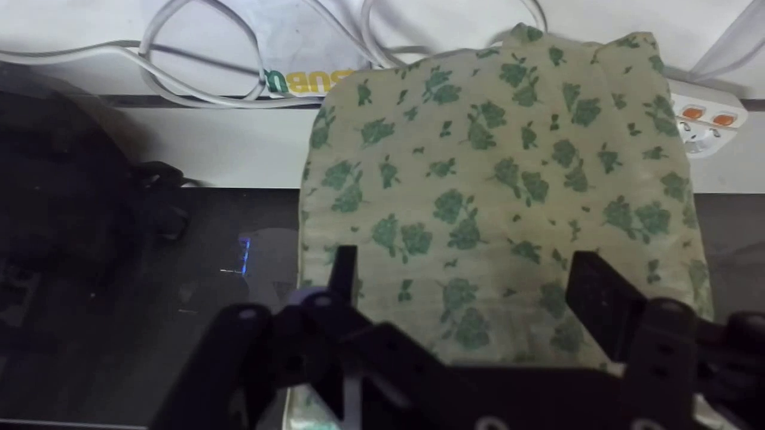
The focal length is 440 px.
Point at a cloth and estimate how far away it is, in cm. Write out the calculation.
Position in the image: (498, 162)
Edges: (301, 188), (693, 200)
Span in pixels = sqrt((693 - 301)^2 + (200 - 188)^2) = 392 px
Real span ≈ 17.7 cm
Depth = focal length * real span / span in pixels = 440 * 17.7 / 392 = 19.9 cm
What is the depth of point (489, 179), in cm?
18.8
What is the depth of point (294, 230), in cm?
66.6
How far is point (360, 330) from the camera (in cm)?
10.0
